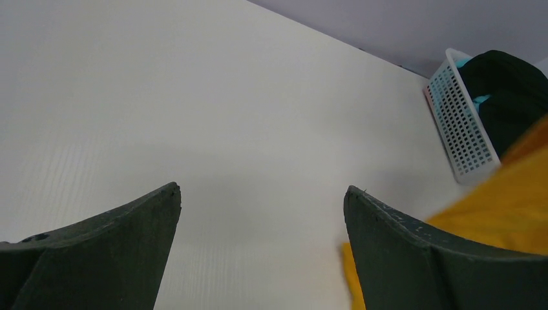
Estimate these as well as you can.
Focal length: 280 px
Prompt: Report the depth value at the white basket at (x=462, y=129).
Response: From the viewpoint of this photo, the white basket at (x=462, y=129) is 59.8 cm away.

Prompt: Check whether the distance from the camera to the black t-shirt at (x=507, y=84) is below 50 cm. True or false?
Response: false

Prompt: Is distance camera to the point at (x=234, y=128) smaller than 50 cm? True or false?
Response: true

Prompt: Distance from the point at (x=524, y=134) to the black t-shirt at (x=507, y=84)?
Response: The point at (x=524, y=134) lies at a distance from the black t-shirt at (x=507, y=84) of about 13.0 cm.

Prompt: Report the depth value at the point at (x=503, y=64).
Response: The range from the camera to the point at (x=503, y=64) is 60.5 cm.

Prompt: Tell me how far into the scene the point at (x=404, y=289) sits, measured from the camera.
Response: The point at (x=404, y=289) lies at roughly 8.1 cm from the camera.

